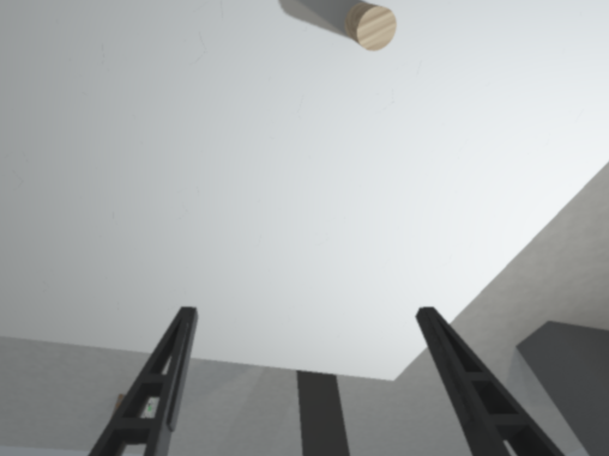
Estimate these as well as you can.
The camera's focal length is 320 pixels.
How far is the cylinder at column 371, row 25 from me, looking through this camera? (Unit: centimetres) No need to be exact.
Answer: 25
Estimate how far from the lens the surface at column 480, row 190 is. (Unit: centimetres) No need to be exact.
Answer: 42
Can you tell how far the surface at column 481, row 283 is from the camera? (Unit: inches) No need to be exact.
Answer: 21
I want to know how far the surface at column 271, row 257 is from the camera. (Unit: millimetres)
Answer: 465
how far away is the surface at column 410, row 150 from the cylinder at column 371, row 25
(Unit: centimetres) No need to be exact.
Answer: 16
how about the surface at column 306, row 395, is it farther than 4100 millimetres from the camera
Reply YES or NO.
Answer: NO
